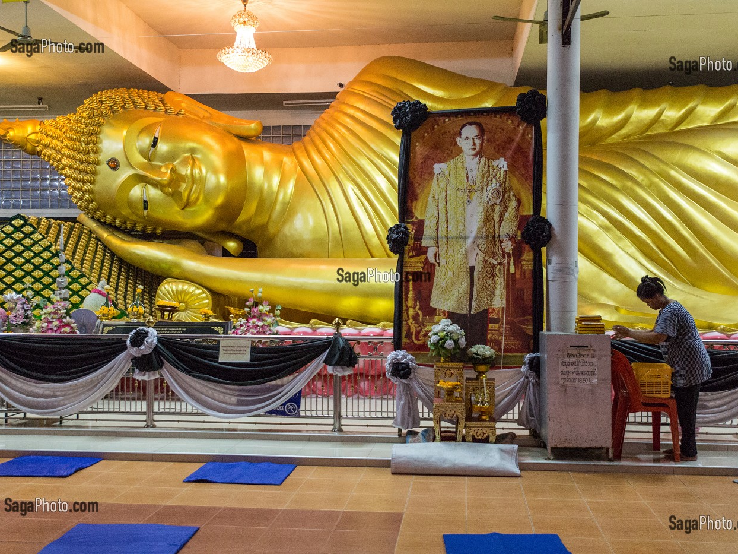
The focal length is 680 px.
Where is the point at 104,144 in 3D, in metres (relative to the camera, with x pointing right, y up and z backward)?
(-2.96, 1.48, -7.63)

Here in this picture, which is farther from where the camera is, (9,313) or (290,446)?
(9,313)

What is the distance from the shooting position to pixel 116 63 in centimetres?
790

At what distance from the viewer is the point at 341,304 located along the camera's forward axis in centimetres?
686

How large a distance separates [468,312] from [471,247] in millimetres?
454

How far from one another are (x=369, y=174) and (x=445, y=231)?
279 centimetres

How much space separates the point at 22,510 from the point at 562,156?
373 centimetres

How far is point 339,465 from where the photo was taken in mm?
4192

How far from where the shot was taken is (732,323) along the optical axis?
19.8 ft

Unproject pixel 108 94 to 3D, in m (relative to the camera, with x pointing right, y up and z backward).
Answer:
(-3.00, 2.11, -7.86)

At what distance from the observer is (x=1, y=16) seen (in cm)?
676

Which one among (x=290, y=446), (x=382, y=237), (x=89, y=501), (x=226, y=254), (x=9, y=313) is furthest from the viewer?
(x=226, y=254)

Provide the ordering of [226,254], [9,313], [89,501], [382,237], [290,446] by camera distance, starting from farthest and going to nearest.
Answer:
1. [226,254]
2. [382,237]
3. [9,313]
4. [290,446]
5. [89,501]

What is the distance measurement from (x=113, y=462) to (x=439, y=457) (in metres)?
2.06

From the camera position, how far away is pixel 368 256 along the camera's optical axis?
736cm

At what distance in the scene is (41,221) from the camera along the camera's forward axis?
26.8 ft

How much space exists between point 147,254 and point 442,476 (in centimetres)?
495

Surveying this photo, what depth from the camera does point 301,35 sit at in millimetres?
8293

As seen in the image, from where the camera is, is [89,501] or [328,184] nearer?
[89,501]

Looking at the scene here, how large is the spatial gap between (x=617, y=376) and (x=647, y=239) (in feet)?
10.2

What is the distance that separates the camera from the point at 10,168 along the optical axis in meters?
9.63

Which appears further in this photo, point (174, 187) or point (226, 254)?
point (226, 254)

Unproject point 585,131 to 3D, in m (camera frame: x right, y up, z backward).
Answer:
(2.35, 1.57, -7.27)
